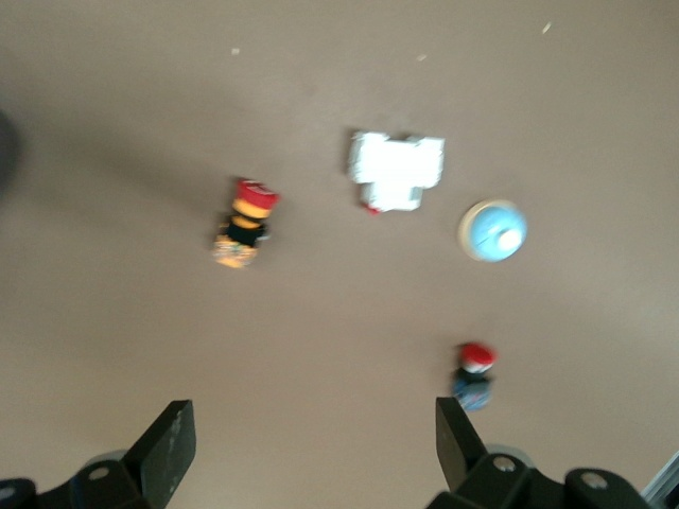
Query: The point at (577, 390) or the red button at pixel (472, 375), farther from camera?
Result: point at (577, 390)
Query: Estimate depth: the point at (414, 81). Report lengths in mm. Digits only.
Result: 381
Query: please estimate depth for the point at (224, 301)
Report lengths in mm. Digits only.
Result: 418
Query: What's the z-distance of the point at (364, 348) from the camera (mm)? Digits only.
Result: 470
Query: Say how far the point at (414, 81) is from the red button at pixel (472, 375). Report lengths in mm. Digits only.
Result: 335
Query: Is the point at (541, 444) further back in the scene than the point at (268, 456)?
Result: yep
